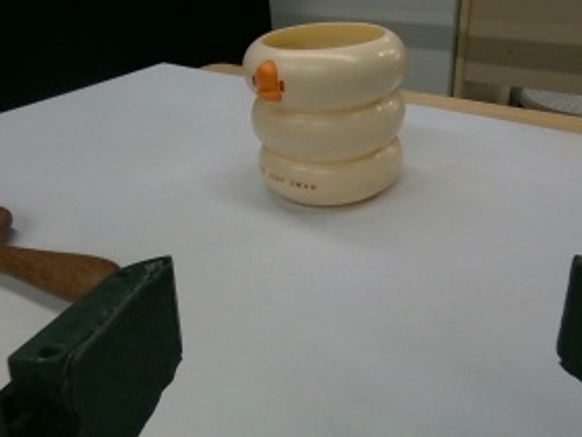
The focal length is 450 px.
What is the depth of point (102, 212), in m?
0.317
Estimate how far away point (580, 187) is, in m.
0.303
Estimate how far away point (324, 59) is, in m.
0.247
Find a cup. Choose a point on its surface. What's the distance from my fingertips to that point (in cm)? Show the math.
Where the fingertips would meet: pixel (366, 274), depth ≈ 11.2 cm
Cup: pixel (324, 67), depth ≈ 24.7 cm
Forward = object depth - fingertip depth = 24.7 - 11.2 = 13.5 cm
Right of the fingertips ≈ -1.2 cm
Down from the fingertips ≈ -10.6 cm
Total distance = √(forward² + right² + down²) = √(13.5² + (-1.2)² + (-10.6)²) = 17.2 cm
